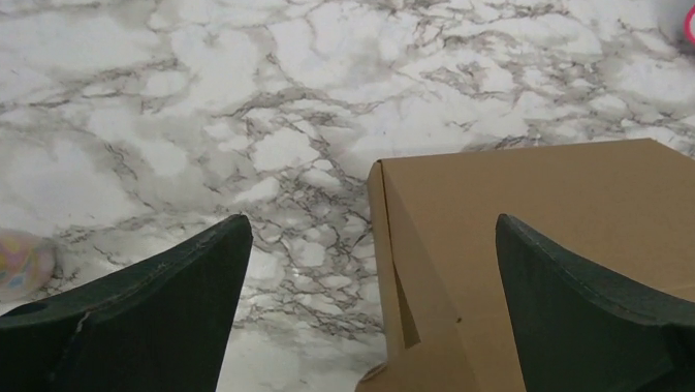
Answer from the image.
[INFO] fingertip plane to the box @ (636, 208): 8 cm
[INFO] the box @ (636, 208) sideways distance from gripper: Right by 17 cm
